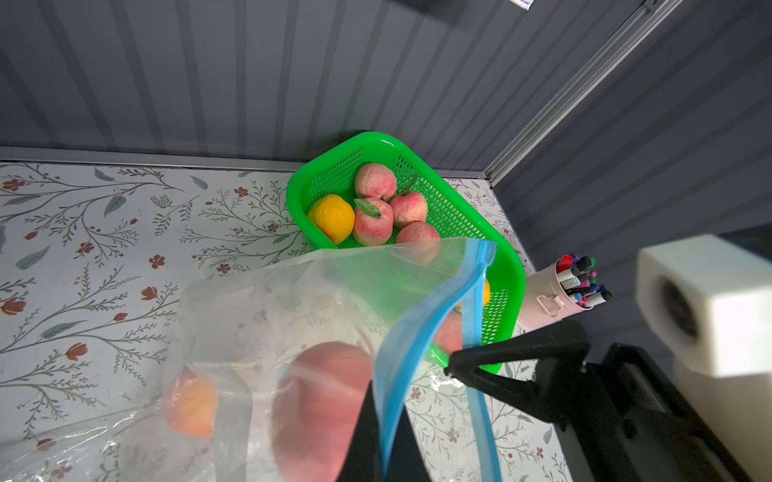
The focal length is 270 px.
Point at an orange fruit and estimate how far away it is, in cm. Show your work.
Location: (191, 408)
Edge pixels: (186, 434), (197, 375)
Span in pixels = sqrt((197 - 186)^2 + (434 - 375)^2) = 60 px
Physical span: about 6.0 cm
Distance from the camera = focal length * physical span / span in pixels = 270 * 6.0 / 60 = 27.0 cm
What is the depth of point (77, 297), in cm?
29.5
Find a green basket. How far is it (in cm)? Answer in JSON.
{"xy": [300, 195], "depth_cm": 36.7}
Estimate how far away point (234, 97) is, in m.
0.38
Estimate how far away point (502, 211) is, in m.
0.71
